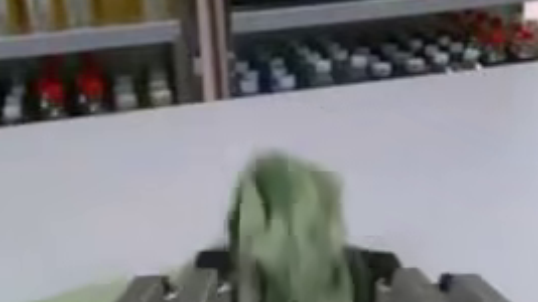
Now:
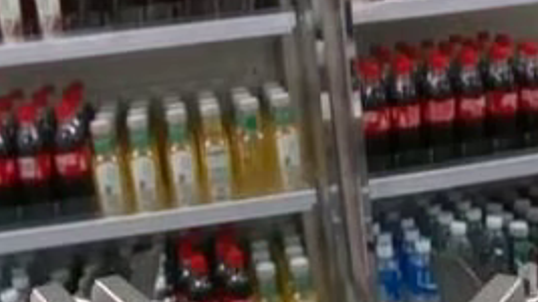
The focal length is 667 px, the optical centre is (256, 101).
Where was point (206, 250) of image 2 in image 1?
[66, 82]
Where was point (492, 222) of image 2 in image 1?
[357, 61]
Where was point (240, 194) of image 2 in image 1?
[100, 22]
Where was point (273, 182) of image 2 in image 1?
[135, 11]
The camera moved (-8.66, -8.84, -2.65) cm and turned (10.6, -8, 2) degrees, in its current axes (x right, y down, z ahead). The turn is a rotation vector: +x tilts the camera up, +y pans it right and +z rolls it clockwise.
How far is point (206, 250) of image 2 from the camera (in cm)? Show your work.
Same point in image 1: (66, 82)
Lens distortion: small
Corrected for the turn = (66, 82) rotated by (-10.6, 8, -2) degrees = (164, 210)
Disparity in x = 164 - 206 = -42 px
Pixels from centre = 164 - 256 = -92 px
Depth = (focal length * move right - pixels from centre * move ahead) / disparity = (667 * (-8.66) - (-92) * (-2.65)) / (-42) = (-5776.22 - 243.8) / (-42) = -6020.02 / (-42) = 143.3 cm
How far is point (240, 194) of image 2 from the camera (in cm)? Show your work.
Same point in image 1: (100, 22)
Lens distortion: small
Corrected for the turn = (100, 22) rotated by (-10.6, 8, -2) degrees = (196, 150)
Disparity in x = 196 - 240 = -44 px
Pixels from centre = 196 - 256 = -60 px
Depth = (focal length * move right - pixels from centre * move ahead) / disparity = (667 * (-8.66) - (-60) * (-2.65)) / (-44) = (-5776.22 - 159) / (-44) = -5935.22 / (-44) = 134.9 cm
